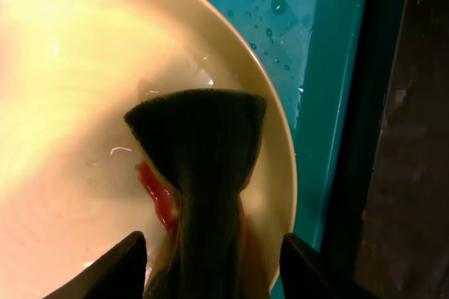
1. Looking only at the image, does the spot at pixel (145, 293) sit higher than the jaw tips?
no
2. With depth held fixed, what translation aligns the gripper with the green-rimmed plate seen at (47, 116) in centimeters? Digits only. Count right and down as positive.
(-7.1, -3.6)
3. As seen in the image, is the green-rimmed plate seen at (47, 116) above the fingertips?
yes
